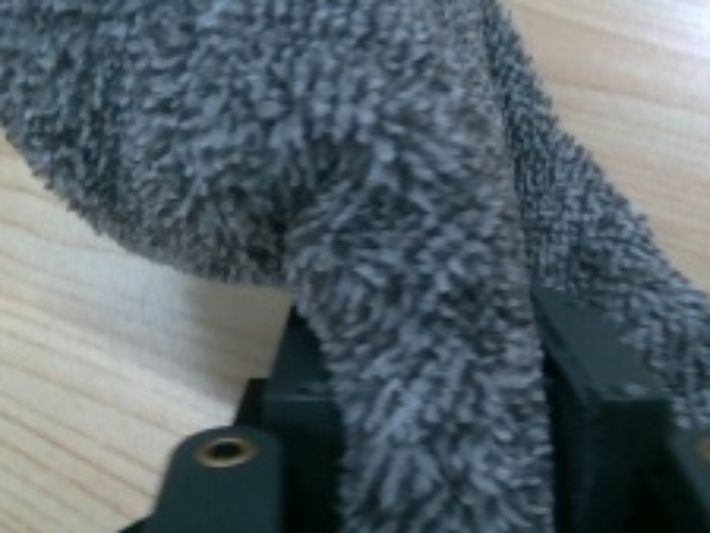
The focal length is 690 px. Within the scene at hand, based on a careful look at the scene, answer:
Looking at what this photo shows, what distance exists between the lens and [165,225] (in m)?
0.083

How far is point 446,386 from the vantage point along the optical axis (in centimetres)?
7.4

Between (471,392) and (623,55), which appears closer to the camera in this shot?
(471,392)

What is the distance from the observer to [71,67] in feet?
0.264

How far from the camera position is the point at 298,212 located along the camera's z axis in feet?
0.260

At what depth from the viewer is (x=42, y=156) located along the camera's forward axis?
8.5cm

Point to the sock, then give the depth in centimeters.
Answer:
[392, 241], 7.7 centimeters

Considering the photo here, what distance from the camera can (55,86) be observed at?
0.081 m

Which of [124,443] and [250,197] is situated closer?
[250,197]

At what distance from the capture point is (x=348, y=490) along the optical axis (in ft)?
0.240

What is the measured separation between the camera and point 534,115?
4.55 inches

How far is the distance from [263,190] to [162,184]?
0.012 metres

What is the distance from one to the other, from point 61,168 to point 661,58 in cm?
12.1

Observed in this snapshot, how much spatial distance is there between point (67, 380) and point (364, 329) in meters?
0.075

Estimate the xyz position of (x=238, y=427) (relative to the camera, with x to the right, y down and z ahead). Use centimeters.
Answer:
(-1.3, 1.8, 7.4)

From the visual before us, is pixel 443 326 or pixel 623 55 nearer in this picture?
pixel 443 326

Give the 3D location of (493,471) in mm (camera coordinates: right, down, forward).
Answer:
(15, 22, 71)

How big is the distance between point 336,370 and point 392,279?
1.2 centimetres
